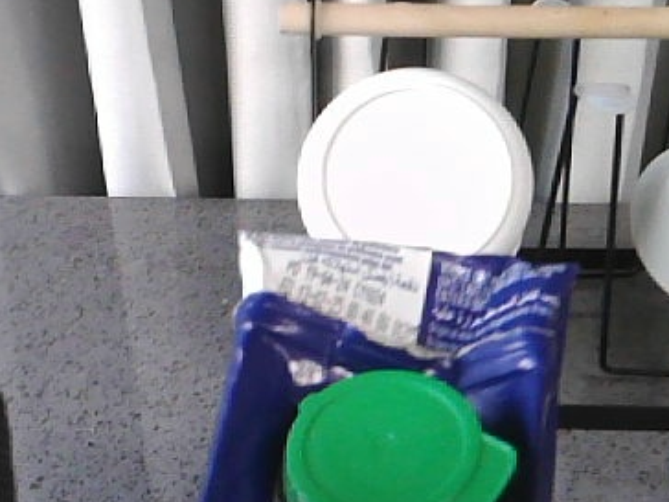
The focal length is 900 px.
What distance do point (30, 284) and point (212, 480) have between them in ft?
1.285

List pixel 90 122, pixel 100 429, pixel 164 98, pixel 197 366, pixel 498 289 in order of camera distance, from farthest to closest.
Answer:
1. pixel 90 122
2. pixel 164 98
3. pixel 197 366
4. pixel 100 429
5. pixel 498 289

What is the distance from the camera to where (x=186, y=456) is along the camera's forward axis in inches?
15.67

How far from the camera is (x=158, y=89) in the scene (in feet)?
1.762

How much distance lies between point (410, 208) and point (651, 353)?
181 millimetres

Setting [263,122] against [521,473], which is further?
[263,122]

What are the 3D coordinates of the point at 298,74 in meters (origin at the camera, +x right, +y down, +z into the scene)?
(-0.021, -0.104, 0.525)

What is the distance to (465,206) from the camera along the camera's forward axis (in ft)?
1.045

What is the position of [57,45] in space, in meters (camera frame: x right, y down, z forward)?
(-0.169, -0.126, 0.554)

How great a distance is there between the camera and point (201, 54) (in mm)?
547

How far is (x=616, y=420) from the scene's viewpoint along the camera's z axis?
15.80 inches

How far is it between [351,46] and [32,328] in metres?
0.229

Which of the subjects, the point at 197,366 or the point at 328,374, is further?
the point at 197,366

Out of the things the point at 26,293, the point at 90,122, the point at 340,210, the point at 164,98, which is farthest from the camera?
the point at 90,122

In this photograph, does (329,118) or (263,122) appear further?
(263,122)

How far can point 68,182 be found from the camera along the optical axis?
602 millimetres

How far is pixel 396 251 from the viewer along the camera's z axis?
0.176 metres

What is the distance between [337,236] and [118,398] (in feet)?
0.536

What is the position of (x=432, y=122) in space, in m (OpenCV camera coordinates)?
(0.036, -0.047, 0.325)

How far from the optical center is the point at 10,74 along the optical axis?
21.51 inches

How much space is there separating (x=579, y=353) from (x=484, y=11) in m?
0.175

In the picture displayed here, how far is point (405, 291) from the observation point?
0.565ft

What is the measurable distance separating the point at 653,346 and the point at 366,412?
1.085 ft
